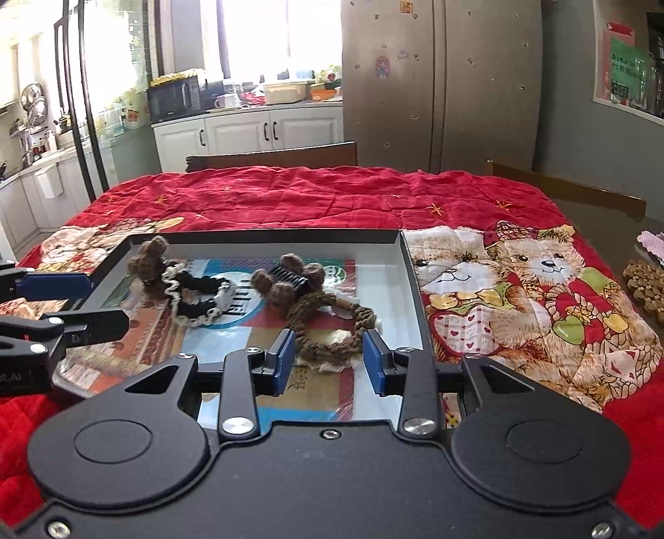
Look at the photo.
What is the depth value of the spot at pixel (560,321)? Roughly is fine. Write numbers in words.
two hundred twenty-four millimetres

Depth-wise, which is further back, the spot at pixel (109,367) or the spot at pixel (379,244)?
the spot at pixel (379,244)

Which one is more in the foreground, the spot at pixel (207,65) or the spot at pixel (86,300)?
the spot at pixel (86,300)

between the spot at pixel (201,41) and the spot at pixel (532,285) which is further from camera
the spot at pixel (201,41)

